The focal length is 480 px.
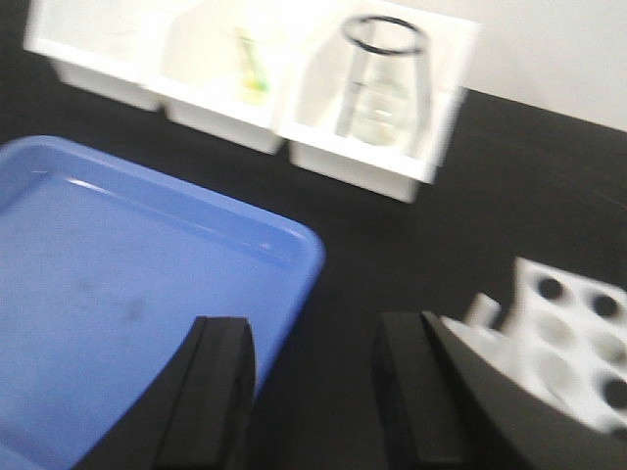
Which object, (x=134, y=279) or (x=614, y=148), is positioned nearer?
(x=134, y=279)

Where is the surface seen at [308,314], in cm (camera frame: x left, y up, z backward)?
(0.3, -7.9, -40.7)

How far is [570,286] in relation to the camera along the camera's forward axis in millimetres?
325

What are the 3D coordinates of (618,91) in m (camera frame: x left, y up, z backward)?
(-0.383, 0.163, -0.611)

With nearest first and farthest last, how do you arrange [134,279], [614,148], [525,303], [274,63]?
[525,303] < [134,279] < [274,63] < [614,148]

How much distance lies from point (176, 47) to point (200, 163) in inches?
5.51

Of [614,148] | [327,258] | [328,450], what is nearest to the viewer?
[328,450]

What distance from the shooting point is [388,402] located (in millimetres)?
102

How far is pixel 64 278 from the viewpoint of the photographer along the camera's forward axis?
1.351 ft

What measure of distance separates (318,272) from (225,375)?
348 mm

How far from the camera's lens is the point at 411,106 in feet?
1.797

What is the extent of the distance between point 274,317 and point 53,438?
0.536ft

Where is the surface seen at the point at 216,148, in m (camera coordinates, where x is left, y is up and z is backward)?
(0.108, 0.082, -0.545)

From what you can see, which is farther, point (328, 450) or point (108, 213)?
point (108, 213)

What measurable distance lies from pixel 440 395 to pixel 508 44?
63.7cm

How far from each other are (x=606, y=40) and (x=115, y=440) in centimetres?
68.0

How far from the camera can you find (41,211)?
0.461m

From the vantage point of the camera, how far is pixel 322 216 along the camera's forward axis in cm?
48.7

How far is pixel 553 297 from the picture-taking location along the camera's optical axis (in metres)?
0.318

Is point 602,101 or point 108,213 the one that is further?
point 602,101

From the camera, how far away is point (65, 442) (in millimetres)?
319

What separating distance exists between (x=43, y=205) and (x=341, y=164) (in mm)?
292

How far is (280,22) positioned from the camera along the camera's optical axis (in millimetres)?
647
